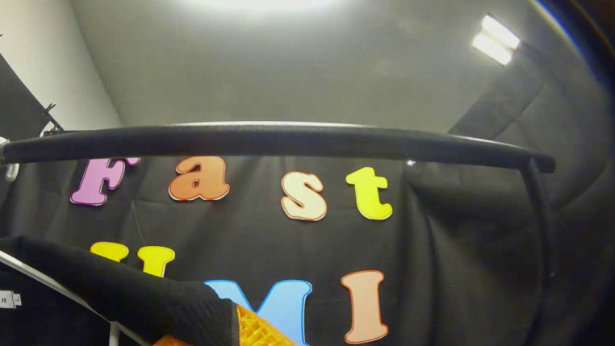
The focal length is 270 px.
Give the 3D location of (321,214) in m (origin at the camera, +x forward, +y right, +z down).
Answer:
(0.900, 0.053, 0.160)

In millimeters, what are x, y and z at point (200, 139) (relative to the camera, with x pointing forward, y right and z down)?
(122, -53, -20)

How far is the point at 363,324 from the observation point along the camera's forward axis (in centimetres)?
67.8

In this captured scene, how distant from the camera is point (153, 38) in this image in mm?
1495

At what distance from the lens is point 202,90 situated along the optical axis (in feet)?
6.703

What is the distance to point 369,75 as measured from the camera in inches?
79.55

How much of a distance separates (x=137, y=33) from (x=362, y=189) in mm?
1982

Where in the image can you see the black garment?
(144, 298)

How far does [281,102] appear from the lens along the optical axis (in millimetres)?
2263

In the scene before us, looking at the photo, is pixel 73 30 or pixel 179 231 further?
pixel 73 30

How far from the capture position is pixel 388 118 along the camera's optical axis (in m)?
2.443

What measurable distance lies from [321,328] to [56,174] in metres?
1.181

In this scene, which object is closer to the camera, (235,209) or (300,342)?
(300,342)

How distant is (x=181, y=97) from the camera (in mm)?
2066

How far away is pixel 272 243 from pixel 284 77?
169.4 centimetres

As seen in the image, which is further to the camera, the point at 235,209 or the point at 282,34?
the point at 282,34

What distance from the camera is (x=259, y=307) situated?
0.632m

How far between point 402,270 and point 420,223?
0.763ft

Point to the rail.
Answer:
(274, 139)
